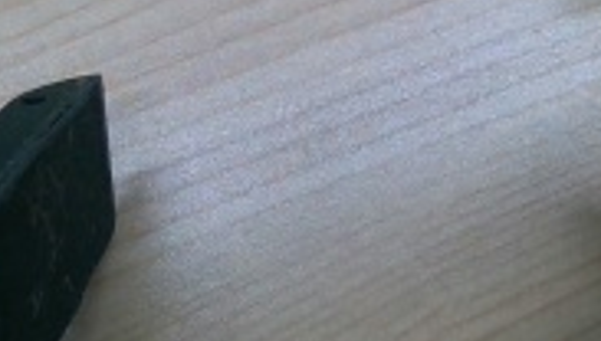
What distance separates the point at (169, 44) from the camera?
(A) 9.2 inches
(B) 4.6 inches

B

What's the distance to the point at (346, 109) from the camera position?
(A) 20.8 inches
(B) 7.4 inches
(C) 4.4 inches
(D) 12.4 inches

C

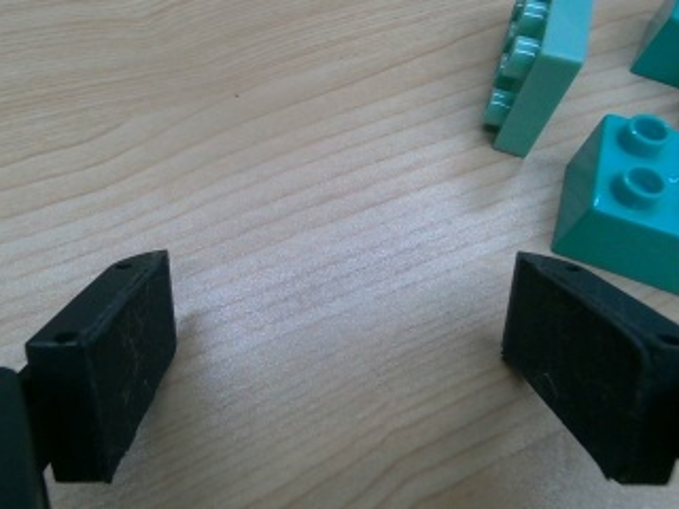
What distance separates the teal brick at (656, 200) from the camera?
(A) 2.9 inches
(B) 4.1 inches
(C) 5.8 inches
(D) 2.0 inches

B

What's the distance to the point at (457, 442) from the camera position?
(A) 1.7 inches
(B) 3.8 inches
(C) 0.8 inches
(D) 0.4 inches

B

